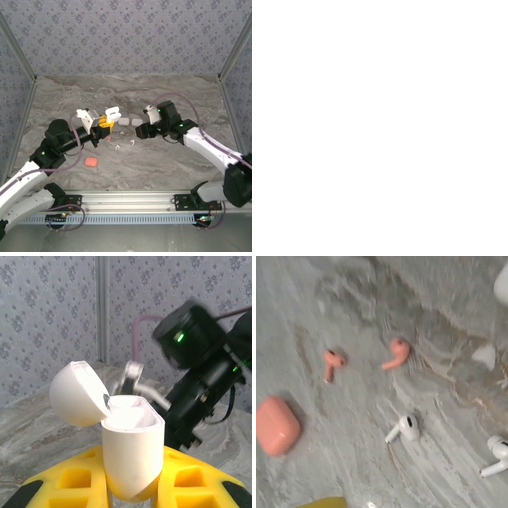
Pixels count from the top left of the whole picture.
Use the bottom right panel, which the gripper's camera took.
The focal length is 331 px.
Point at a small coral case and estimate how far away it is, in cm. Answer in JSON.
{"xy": [275, 424], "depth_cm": 31.9}
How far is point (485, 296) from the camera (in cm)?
27.4
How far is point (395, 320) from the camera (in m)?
0.311
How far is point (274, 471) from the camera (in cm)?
33.0
